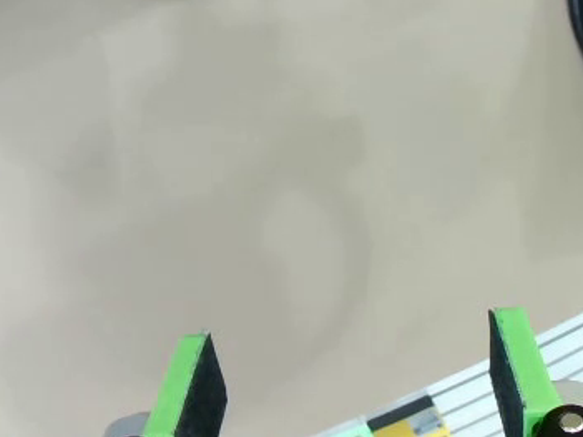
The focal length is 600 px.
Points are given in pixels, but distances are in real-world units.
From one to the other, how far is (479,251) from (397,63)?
0.478ft

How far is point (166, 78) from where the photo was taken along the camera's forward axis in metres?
0.354

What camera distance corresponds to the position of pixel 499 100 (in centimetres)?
38.0

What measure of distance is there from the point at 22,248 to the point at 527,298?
0.362 metres

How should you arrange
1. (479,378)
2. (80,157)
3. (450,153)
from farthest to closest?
(479,378) > (450,153) > (80,157)

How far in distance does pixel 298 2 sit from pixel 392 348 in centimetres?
24.9

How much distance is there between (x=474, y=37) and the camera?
36.5cm

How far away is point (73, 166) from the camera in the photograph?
36.3cm

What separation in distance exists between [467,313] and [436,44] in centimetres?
19.5

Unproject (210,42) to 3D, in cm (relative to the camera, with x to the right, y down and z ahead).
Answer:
(-5.0, -10.5, 34.9)

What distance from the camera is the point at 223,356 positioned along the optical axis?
1.361ft

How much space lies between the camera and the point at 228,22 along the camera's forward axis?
347 millimetres

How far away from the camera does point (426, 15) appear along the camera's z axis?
1.174ft

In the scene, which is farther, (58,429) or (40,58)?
(58,429)

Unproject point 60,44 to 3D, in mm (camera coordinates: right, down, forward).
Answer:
(-142, -103, 339)

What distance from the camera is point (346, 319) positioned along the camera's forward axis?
1.367 ft

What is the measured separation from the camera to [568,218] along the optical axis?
413 mm

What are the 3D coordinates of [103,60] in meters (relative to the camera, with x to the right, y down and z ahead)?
(-0.115, -0.093, 0.346)

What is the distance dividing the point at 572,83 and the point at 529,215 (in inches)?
3.89

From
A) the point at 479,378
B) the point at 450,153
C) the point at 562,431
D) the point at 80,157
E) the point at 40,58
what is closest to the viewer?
the point at 562,431

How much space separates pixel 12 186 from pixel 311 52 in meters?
0.209

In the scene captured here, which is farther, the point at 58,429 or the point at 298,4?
the point at 58,429

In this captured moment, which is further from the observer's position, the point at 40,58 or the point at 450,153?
the point at 450,153
